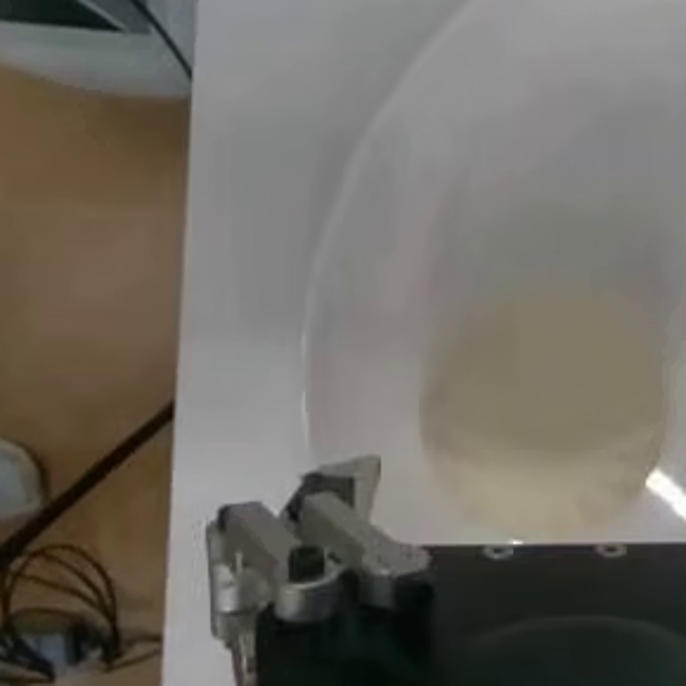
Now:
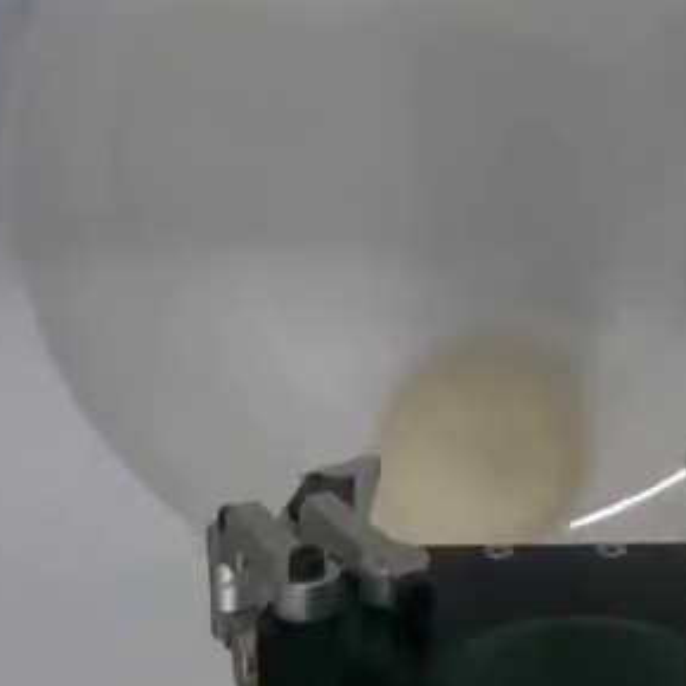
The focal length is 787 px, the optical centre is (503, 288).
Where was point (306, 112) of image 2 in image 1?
[622, 283]
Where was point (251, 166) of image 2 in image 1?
[555, 340]
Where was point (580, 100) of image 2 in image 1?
out of view
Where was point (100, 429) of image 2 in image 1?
hidden
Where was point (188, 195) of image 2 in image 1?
[482, 367]
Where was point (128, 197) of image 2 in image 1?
[420, 368]
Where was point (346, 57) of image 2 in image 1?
[675, 224]
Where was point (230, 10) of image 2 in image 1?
[551, 168]
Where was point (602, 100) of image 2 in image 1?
out of view
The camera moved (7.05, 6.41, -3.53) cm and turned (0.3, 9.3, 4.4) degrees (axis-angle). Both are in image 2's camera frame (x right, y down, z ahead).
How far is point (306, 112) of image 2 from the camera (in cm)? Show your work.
Match in image 1: (622, 283)
Lens distortion: small
Without the rotation = (622, 283) rotated by (-0.3, -9.3, -4.4) degrees = (493, 283)
Shift in x = 493 - 306 = 187 px
Pixels from centre = 493 - 503 = -10 px
Depth = (focal length * move right - pixels from centre * move ahead) / shift = (787 * 7.05 - (-10) * (-3.53)) / 187 = (5548.35 - 35.3) / 187 = 5513.05 / 187 = 29.5 cm
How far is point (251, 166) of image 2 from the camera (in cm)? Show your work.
Match in image 1: (555, 340)
Lens distortion: small
Without the rotation = (555, 340) rotated by (-0.3, -9.3, -4.4) degrees = (431, 345)
Shift in x = 431 - 251 = 180 px
Pixels from centre = 431 - 503 = -72 px
Depth = (focal length * move right - pixels from centre * move ahead) / shift = (787 * 7.05 - (-72) * (-3.53)) / 180 = (5548.35 - 254.16) / 180 = 5294.19 / 180 = 29.4 cm
